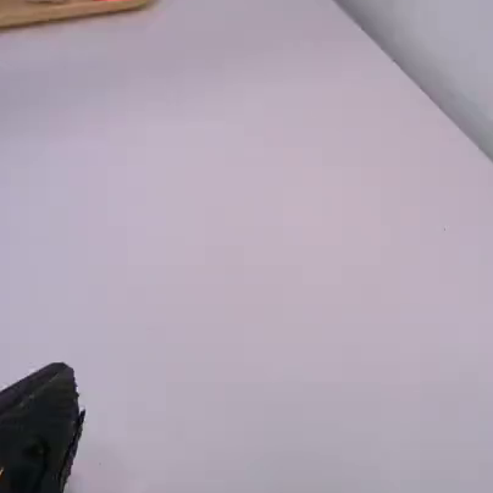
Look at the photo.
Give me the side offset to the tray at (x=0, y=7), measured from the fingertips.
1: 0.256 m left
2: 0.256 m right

1

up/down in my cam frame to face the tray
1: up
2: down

1

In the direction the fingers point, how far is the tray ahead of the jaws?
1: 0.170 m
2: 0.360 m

2

